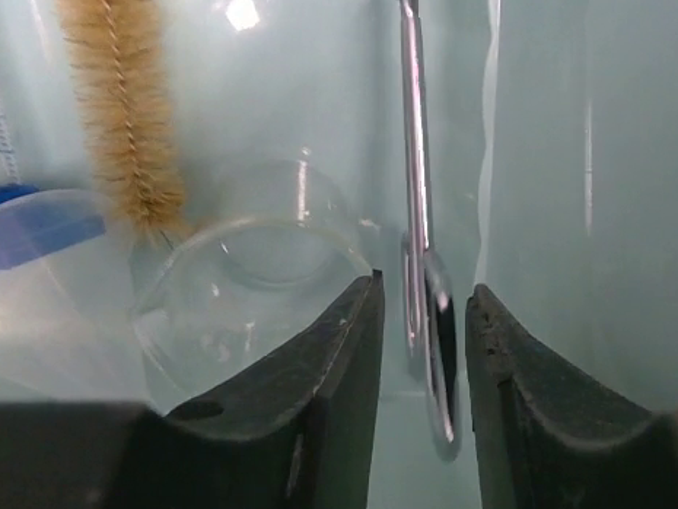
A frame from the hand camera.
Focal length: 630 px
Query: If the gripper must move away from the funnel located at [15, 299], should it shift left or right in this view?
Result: right
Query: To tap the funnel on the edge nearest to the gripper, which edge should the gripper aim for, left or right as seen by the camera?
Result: right
